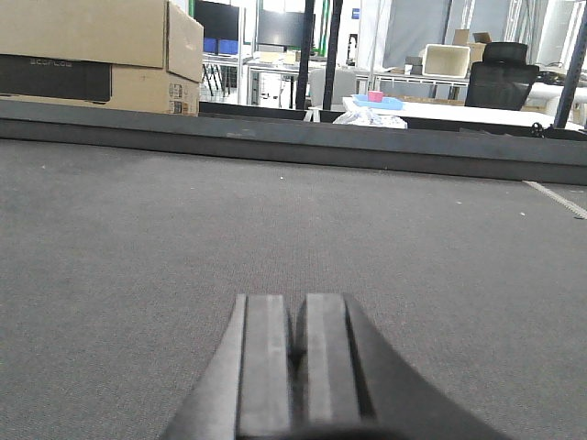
(1) Let me know whether the spot at pixel (93, 42) is farther from the camera than 410 mm.
Solution: yes
(2) Can you see whether the spot at pixel (147, 418) or the spot at pixel (99, 150) is farther from the camera? Reply in plain English.
Solution: The spot at pixel (99, 150), it's more distant.
(3) What depth would a depth sensor at the camera report for the spot at pixel (31, 378), in millimeters? A rough figure will do. Reply in plain English.
Solution: Approximately 325 mm.
